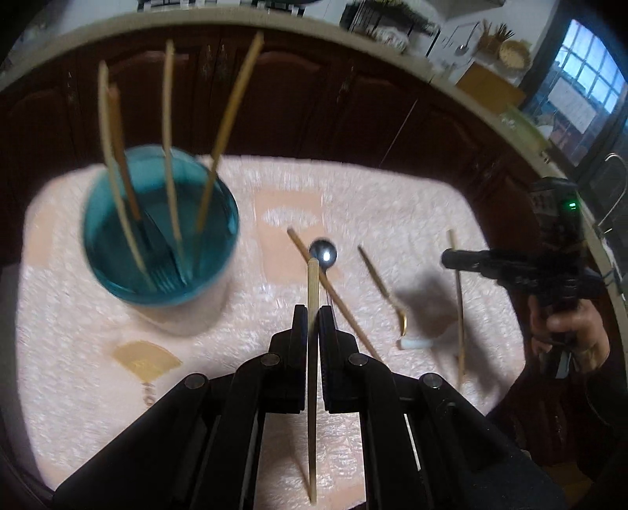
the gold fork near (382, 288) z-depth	13 inches
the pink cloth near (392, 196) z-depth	16 inches
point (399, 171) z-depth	42 inches
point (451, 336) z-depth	12 inches
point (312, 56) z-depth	21 inches
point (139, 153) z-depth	6 inches
